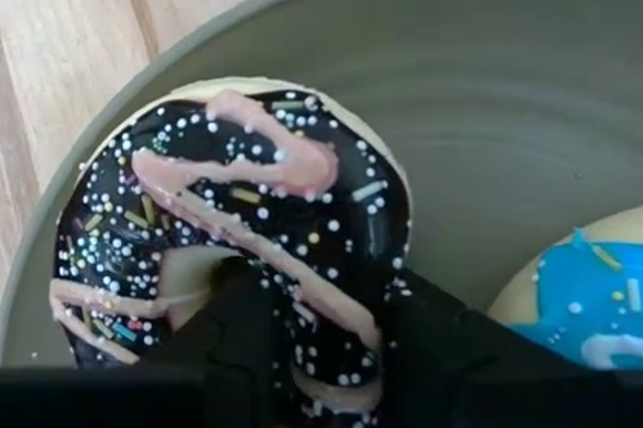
To widen the gap between the blue donut near column 637, row 284 and the dark sprinkled donut near column 237, row 209, which way in the picture should the blue donut near column 637, row 284 be slid, right or left?
(1) left
(2) right
=> 2
If the camera pans steadily, which direction, right or left, keeps the grey plate near column 514, row 71 in view the longest?
(1) right
(2) left
=> 1
Which direction, left or right, do you sweep the blue donut near column 637, row 284 to get it closer to the gripper, as the camera sees it?
(1) right
(2) left
=> 2
Turning the image 90 degrees counterclockwise, in which half would the grey plate near column 514, row 71 land, bottom or top?
(1) top
(2) bottom
=> 1
